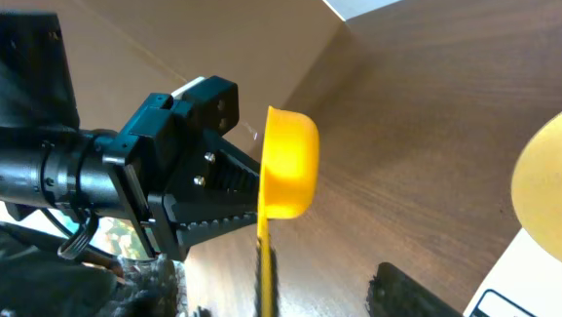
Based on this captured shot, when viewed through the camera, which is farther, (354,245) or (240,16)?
(240,16)

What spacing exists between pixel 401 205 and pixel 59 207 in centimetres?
32.7

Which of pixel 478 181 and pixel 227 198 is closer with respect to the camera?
pixel 227 198

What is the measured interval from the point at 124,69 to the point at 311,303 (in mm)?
701

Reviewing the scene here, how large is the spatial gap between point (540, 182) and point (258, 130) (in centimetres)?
76.0

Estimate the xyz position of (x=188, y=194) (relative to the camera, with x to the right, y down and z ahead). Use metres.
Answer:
(-0.053, 0.021, 0.179)

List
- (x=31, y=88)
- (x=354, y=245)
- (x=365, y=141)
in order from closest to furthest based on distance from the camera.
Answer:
(x=31, y=88) < (x=354, y=245) < (x=365, y=141)

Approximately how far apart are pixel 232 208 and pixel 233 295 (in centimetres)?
41.0

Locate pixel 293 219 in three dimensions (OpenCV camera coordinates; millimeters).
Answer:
(21, 102, 525)

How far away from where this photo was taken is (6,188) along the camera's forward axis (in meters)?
0.192

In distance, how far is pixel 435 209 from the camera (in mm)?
326

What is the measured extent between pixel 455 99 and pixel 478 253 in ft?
0.673

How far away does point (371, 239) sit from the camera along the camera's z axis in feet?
1.218

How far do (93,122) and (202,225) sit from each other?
73.7 centimetres

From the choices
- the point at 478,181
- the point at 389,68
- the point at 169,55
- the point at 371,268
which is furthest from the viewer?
the point at 169,55

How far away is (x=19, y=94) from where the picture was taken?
176mm

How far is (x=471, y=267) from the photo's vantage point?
0.266m

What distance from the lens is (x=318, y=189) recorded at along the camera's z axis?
52.1 cm

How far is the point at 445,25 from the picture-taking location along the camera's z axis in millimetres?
505

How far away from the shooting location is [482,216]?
0.934ft

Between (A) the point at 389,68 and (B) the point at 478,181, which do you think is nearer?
(B) the point at 478,181

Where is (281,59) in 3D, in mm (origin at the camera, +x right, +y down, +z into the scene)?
(0, -276, 888)

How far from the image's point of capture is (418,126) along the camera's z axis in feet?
1.379
